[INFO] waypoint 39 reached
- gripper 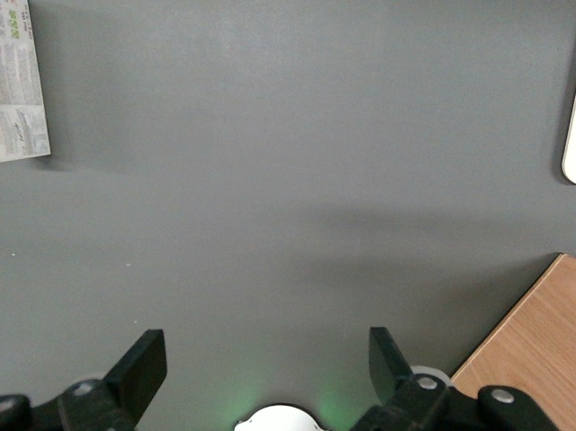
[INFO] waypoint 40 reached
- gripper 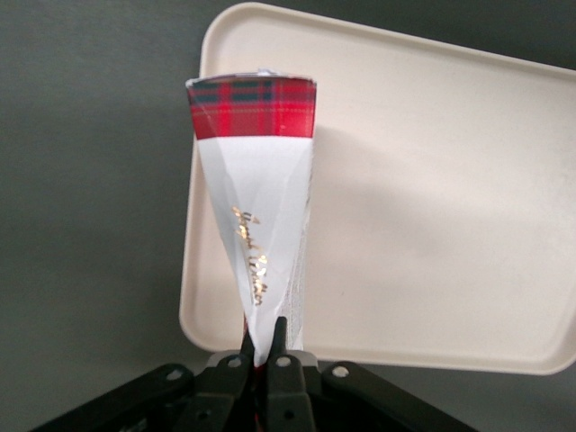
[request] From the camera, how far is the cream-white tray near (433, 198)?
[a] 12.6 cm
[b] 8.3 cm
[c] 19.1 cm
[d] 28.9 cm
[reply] [d] 28.9 cm
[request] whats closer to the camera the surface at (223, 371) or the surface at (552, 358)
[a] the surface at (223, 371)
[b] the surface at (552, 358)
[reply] [a] the surface at (223, 371)
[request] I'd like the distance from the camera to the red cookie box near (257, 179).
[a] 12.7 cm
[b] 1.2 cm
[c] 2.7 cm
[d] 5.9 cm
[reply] [a] 12.7 cm
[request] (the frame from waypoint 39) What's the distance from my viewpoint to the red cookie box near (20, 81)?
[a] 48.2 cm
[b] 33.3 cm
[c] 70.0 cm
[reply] [a] 48.2 cm
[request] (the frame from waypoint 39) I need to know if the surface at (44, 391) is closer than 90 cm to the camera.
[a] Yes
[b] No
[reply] [a] Yes
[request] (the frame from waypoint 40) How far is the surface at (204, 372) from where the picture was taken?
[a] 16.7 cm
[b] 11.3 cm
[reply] [b] 11.3 cm
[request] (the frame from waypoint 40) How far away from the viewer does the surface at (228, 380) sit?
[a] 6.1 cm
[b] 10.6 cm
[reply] [b] 10.6 cm
